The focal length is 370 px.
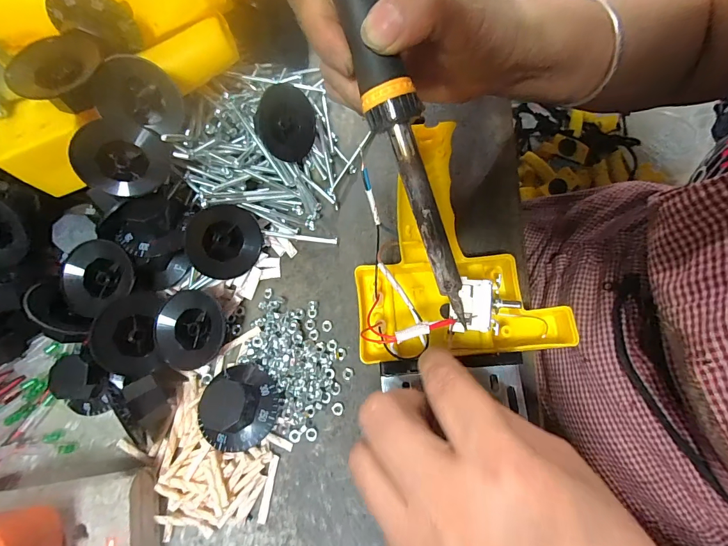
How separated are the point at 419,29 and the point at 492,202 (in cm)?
15.2

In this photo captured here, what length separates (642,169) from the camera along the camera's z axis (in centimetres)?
111.8

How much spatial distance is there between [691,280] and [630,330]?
11.0cm

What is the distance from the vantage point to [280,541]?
0.208 metres

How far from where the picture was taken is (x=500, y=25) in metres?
0.172

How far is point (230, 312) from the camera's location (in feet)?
0.819

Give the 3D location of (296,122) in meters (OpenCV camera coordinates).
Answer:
(-0.048, -0.107, 0.260)

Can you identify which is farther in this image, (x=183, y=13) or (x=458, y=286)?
(x=183, y=13)

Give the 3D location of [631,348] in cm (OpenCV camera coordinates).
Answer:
(21.9, 6.2, 29.8)

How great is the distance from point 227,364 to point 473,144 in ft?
0.792

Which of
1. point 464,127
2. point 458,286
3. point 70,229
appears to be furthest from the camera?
point 464,127

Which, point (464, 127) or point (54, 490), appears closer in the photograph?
point (54, 490)

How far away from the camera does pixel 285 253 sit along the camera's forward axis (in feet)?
0.865

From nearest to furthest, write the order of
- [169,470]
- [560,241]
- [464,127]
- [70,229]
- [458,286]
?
[458,286] → [169,470] → [70,229] → [464,127] → [560,241]

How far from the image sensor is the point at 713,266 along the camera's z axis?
7.89 inches

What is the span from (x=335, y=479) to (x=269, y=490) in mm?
39

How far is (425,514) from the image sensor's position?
11.7cm

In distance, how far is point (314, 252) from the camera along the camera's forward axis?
0.264 meters

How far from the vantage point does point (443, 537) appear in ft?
0.366

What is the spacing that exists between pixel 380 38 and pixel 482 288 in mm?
127

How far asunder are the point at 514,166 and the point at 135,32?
0.897 ft

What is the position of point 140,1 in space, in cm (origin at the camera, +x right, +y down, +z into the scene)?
(-14.3, -17.4, 23.4)

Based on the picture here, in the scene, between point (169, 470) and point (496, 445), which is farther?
point (169, 470)
